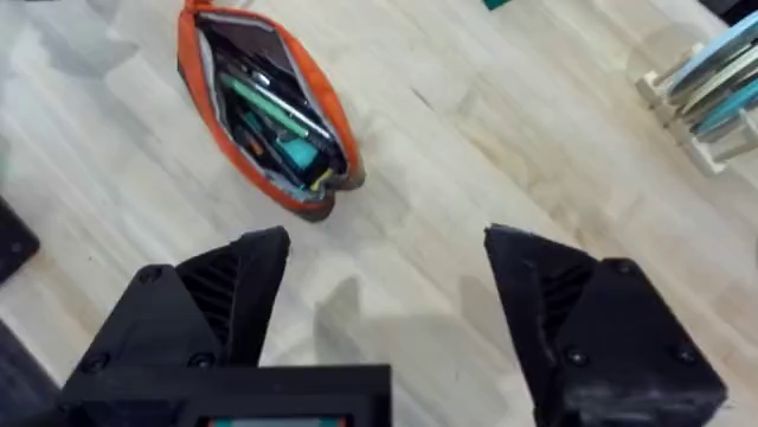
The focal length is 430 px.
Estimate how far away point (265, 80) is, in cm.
42.3
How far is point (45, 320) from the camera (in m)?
0.415
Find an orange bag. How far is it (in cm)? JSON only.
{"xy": [232, 40], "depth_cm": 41.0}
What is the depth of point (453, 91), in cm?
47.0
